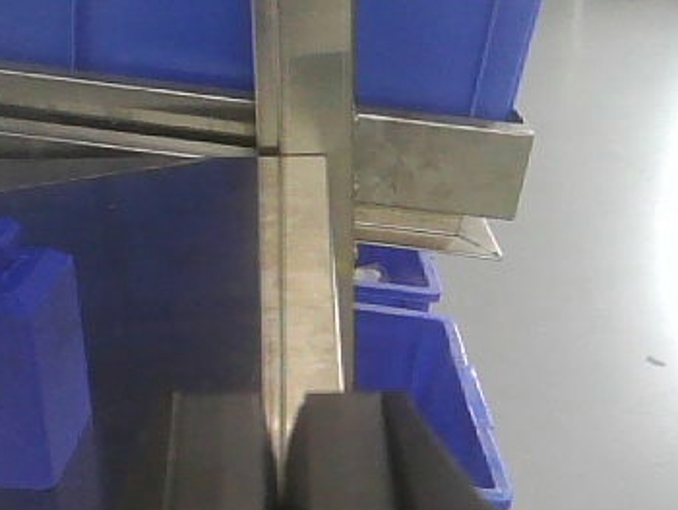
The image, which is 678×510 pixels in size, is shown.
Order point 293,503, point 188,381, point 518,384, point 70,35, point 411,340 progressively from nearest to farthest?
point 293,503 → point 188,381 → point 70,35 → point 411,340 → point 518,384

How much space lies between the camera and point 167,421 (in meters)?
0.11

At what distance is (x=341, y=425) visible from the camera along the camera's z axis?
0.350 feet

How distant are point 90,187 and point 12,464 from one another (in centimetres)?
27.8

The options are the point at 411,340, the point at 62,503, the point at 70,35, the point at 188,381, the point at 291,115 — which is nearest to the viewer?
the point at 62,503

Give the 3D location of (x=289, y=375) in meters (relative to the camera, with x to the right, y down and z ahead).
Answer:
(-0.020, 0.049, 0.391)

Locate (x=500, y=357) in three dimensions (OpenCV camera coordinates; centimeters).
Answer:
(27.8, 17.6, 168.9)

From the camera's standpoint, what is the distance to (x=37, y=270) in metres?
0.31

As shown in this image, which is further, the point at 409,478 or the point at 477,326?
the point at 477,326

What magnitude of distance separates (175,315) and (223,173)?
0.591ft

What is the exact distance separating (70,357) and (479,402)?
0.76 m

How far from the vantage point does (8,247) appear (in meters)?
0.30

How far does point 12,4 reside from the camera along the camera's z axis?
63.3 centimetres

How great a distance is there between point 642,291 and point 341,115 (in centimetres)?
140.8

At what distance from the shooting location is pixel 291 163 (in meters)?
0.60

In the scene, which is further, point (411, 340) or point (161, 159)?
point (411, 340)

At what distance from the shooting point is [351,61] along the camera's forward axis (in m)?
0.58

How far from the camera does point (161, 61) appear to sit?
0.65 metres

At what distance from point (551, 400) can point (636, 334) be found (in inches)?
10.55

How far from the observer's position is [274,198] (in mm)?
551

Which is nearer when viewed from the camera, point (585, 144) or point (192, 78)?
point (192, 78)

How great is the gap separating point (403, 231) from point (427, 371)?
50.8cm

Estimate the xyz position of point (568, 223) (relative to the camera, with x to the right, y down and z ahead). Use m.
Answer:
(0.501, -0.070, 2.137)
